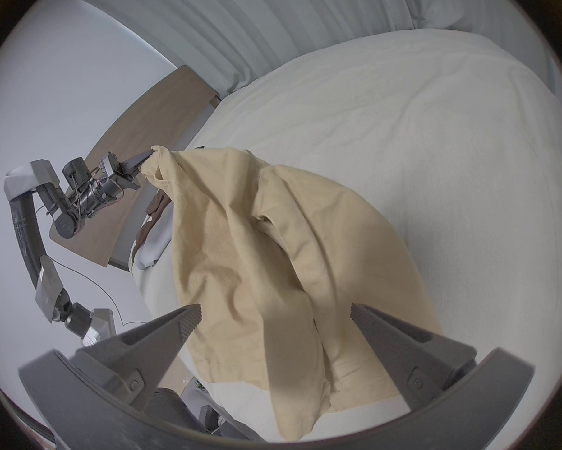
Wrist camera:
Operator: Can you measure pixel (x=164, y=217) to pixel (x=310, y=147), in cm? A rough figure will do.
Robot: About 46 cm apart.
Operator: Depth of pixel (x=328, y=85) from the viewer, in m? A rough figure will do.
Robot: About 0.33 m.
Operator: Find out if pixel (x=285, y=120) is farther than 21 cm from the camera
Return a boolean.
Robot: True
